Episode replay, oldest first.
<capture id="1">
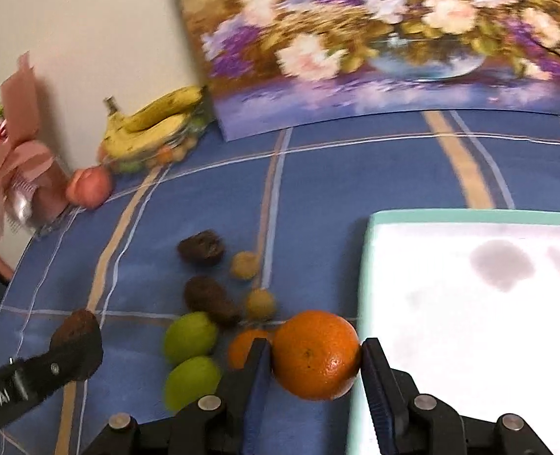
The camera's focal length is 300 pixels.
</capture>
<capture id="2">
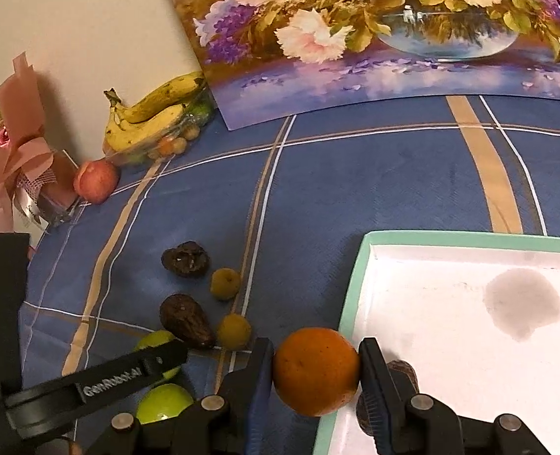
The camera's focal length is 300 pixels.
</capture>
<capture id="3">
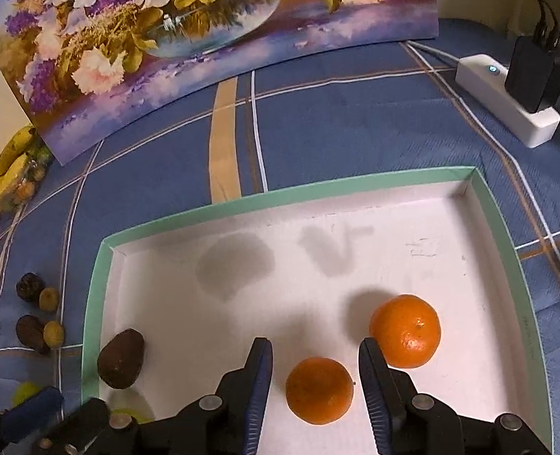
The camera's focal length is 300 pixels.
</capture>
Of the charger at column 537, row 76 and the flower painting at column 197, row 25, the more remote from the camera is the flower painting.
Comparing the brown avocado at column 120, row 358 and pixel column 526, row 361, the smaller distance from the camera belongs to pixel column 526, row 361.
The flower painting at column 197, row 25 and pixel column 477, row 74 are 30.7 cm apart.
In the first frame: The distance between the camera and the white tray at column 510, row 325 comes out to 16.1 cm.
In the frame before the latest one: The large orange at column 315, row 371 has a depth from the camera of 9.3 cm.
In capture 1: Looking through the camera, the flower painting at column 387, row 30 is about 31.1 cm away.
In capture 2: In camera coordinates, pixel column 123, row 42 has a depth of 38.8 cm.
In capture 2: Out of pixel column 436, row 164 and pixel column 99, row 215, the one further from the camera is pixel column 99, row 215.
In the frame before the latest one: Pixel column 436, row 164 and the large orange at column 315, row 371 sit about 21.2 cm from each other.
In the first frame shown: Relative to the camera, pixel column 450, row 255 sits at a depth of 21.4 cm.
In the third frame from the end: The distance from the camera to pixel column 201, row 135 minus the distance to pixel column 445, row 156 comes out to 20.3 cm.
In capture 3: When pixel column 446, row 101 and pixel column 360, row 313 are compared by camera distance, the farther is pixel column 446, row 101.
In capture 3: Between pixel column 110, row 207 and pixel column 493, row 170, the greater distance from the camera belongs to pixel column 110, row 207.
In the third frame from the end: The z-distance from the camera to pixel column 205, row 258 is 27.2 cm.
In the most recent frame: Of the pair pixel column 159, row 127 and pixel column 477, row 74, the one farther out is pixel column 159, row 127.
